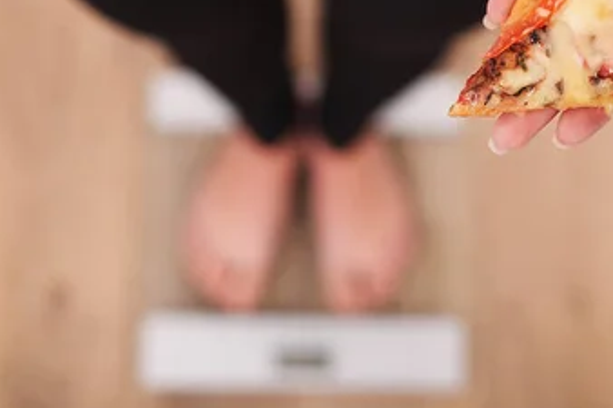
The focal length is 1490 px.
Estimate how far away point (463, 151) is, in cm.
119.2
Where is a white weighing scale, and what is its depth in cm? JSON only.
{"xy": [287, 332], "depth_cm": 115.4}
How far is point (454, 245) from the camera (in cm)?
118.5
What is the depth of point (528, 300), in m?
1.172
